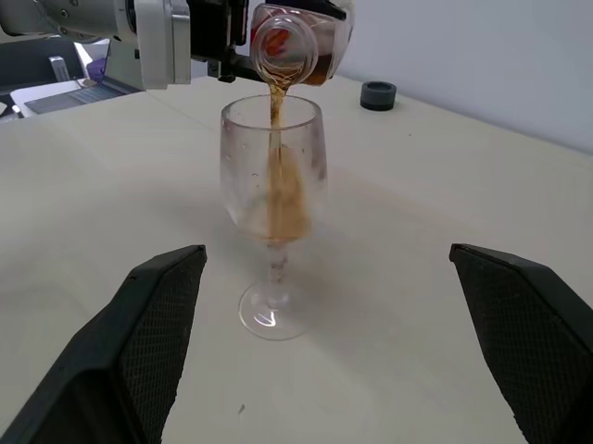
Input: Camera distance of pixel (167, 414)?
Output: Approximately 74 mm
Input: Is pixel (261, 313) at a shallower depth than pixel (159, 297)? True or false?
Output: False
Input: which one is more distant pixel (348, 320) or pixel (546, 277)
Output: Pixel (348, 320)
